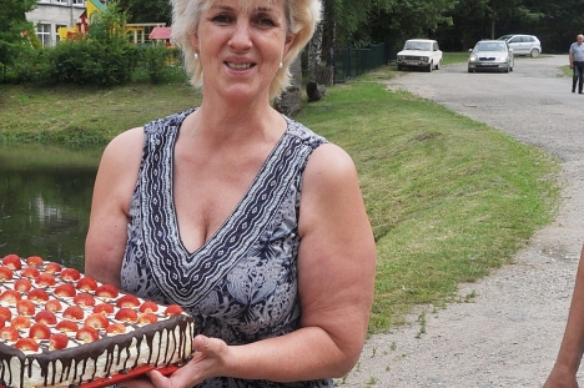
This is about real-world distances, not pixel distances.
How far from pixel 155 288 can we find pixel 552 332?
565cm

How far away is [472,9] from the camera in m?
67.9

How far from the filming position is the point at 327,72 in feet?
119

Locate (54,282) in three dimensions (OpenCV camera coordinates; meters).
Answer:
(-0.57, 0.21, 2.45)

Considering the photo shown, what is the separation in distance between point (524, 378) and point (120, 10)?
1475 inches

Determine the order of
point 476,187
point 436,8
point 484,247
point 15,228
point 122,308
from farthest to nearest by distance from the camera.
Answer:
point 436,8, point 15,228, point 476,187, point 484,247, point 122,308

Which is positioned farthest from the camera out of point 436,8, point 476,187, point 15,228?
point 436,8

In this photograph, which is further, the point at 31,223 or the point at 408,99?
the point at 408,99

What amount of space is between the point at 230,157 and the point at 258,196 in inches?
5.8

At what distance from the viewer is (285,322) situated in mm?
2305

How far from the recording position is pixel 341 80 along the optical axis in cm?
3980

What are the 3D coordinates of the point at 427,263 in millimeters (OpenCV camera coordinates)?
(1267, 657, 9620)

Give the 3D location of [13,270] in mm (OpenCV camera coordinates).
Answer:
(-706, 193, 2563)

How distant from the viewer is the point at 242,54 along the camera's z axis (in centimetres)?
233

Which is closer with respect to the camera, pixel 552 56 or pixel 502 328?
pixel 502 328

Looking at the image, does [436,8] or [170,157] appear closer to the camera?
[170,157]

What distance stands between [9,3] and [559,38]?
4757 centimetres

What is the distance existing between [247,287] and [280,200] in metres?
0.21

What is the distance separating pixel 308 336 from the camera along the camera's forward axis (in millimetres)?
2251

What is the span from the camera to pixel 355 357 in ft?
7.66

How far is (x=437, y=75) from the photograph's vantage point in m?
42.3

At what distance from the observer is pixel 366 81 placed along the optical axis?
38.7 meters

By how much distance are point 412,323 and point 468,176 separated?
7.76m
